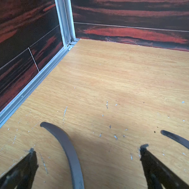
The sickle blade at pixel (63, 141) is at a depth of 17.7 cm.
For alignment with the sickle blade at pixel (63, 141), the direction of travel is left.
